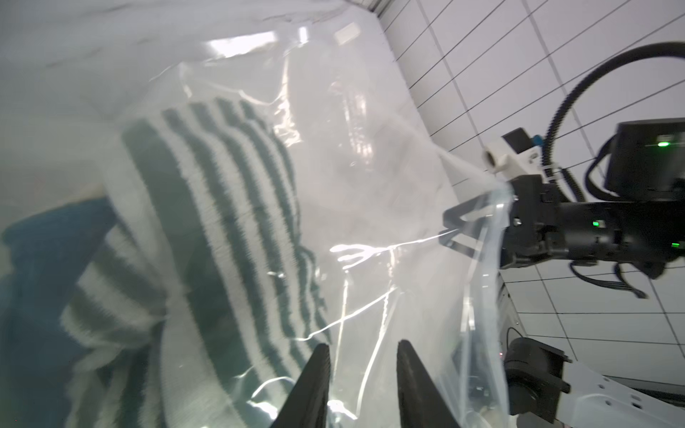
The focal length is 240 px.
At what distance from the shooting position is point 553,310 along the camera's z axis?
0.565 m

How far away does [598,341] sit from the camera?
1.725 feet

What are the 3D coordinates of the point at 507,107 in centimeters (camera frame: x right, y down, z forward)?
(32.6, -21.6, 51.4)

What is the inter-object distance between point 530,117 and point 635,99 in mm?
143

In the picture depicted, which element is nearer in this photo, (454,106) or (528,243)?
(528,243)

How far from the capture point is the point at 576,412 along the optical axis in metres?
0.289

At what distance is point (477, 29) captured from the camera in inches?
19.91

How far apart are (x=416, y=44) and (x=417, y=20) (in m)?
0.045

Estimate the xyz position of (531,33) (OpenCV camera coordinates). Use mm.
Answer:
(334, -323, 456)

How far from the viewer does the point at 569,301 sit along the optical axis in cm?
53.7

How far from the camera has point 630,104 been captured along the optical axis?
404 mm

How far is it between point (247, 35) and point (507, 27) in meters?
0.487

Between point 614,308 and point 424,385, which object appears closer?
point 424,385

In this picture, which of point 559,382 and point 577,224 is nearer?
point 577,224

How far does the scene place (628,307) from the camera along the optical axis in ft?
1.547

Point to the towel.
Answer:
(223, 207)

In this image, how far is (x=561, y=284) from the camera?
1.765 feet
